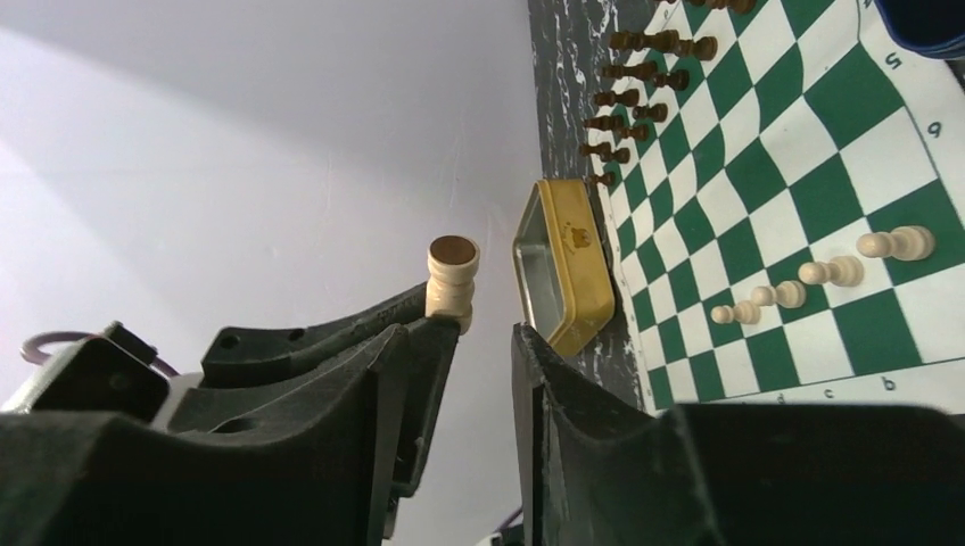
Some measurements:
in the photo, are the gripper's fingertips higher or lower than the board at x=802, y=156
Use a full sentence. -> The gripper's fingertips are lower in the photo.
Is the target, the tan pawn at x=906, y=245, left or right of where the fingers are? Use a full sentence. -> Compared with the jaws, the tan pawn at x=906, y=245 is off to the right.
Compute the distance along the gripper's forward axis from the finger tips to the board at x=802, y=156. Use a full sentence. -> Along the gripper's pointing direction, the board lies ahead of the fingertips by 14.4 centimetres.
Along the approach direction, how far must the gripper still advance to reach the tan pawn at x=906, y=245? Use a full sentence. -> To be level with the tan pawn at x=906, y=245, the gripper must still advance 6.3 centimetres.
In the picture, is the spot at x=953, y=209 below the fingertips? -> No.
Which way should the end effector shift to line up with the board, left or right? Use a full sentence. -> In this image, the board sits on the gripper's right.
